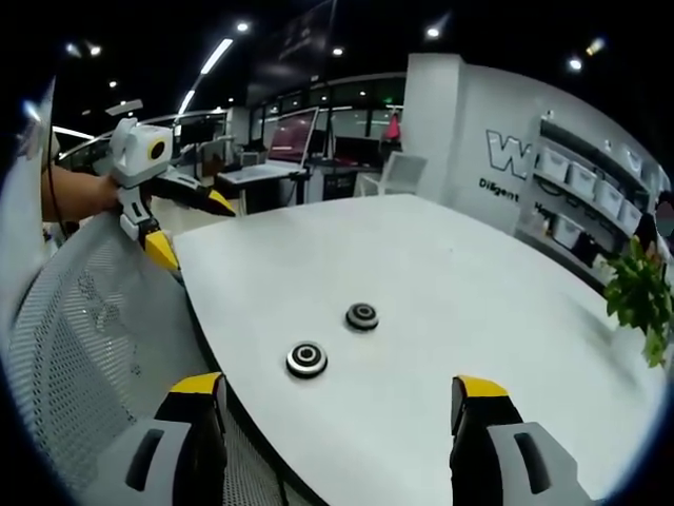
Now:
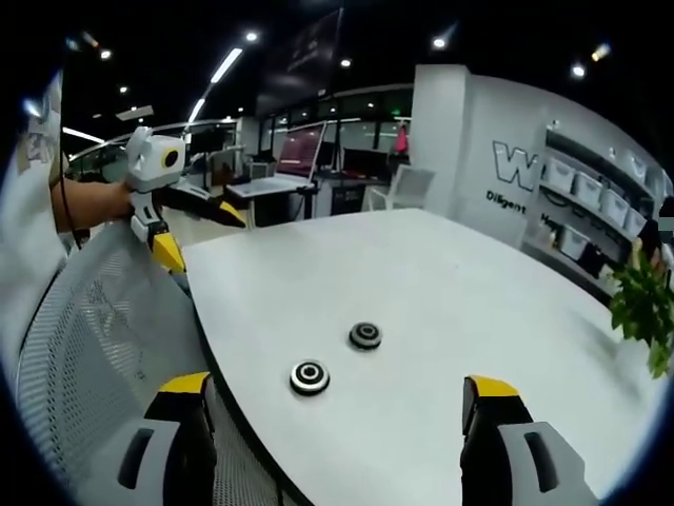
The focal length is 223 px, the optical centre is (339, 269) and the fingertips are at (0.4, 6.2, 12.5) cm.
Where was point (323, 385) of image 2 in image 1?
[321, 367]
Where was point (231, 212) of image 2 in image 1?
[221, 202]
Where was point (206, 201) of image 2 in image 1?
[196, 191]
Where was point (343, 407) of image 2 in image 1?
[340, 390]
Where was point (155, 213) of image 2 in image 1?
[144, 209]
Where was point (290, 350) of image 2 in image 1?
[284, 334]
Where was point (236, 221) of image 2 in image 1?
[226, 211]
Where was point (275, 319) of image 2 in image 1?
[269, 303]
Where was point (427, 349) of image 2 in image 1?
[423, 330]
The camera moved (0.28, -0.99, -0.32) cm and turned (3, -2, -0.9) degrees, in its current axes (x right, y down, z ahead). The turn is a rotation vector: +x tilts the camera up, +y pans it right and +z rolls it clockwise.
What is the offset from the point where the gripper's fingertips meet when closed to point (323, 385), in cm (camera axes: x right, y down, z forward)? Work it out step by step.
In image 1: (321, 367)
Lens distortion: small
Without the rotation = (321, 367) rotated by (-3, 2, 0.9) degrees = (327, 381)
Shift in x = 327 - 323 = 4 px, too small to triangulate
Estimated depth ≈ 21.3 cm
Right of the camera ≈ -1.7 cm
Down from the camera ≈ 12.3 cm
Offset = (right, down, depth) - fingertips = (-1.7, 12.3, 21.3) - (0.4, 6.2, 12.5) = (-2.1, 6.1, 8.8) cm
Would the fingertips close on that exact spot? no
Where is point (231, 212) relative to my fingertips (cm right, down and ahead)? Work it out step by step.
In image 1: (221, 202)
Lens distortion: too large to triangulate
Estimated depth ≈ 27.0 cm
Right of the camera ≈ -14.7 cm
Down from the camera ≈ -7.7 cm
Offset = (right, down, depth) - fingertips = (-14.7, -7.7, 27.0) - (0.4, 6.2, 12.5) = (-15.1, -13.9, 14.5) cm
Would the fingertips close on that exact spot? no
